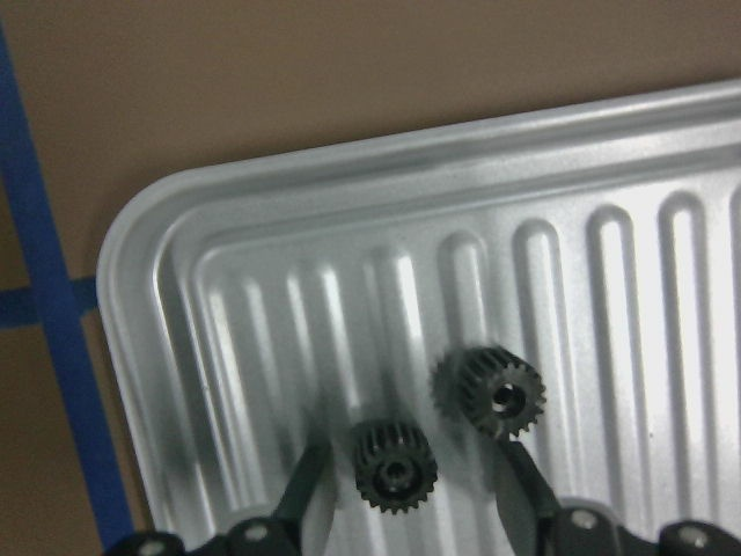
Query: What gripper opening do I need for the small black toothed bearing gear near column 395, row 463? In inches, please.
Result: It measures about 0.9 inches.
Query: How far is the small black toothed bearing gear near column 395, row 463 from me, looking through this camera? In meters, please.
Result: The depth is 0.150 meters.
